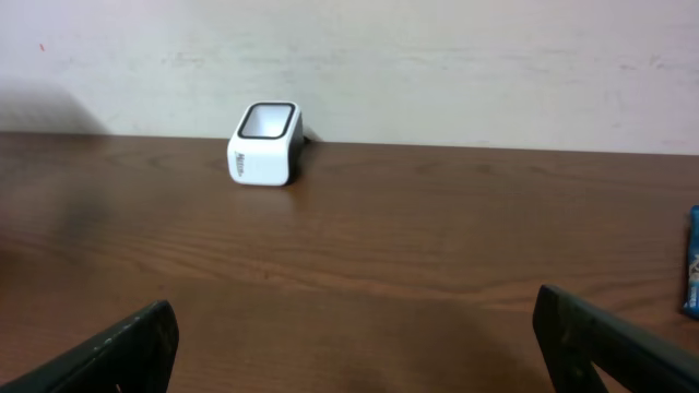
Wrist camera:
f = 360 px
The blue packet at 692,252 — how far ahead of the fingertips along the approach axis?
22.4 centimeters ahead.

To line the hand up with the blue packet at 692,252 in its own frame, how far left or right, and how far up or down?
It's 34.2 centimeters right and 12.5 centimeters down.

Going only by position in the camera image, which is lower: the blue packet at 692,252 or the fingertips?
The fingertips are lower in the camera image.

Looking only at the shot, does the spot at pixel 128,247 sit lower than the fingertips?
No.

